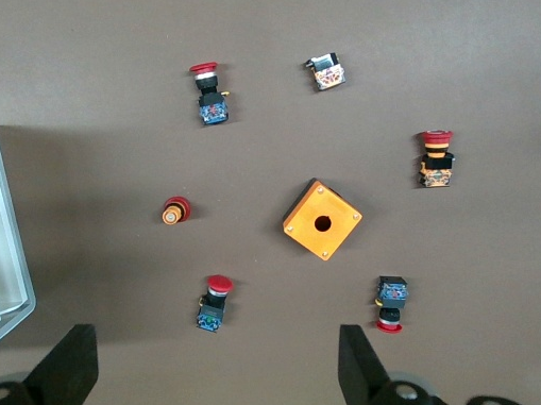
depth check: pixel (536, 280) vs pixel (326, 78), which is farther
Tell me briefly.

Ranking pixel (536, 280) and pixel (326, 78) by depth, the farther comes out as pixel (536, 280).

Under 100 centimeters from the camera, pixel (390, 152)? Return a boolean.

true

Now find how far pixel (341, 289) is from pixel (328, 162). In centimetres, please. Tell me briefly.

The Euclidean distance from pixel (328, 162) to pixel (341, 289) measures 19.5 centimeters.

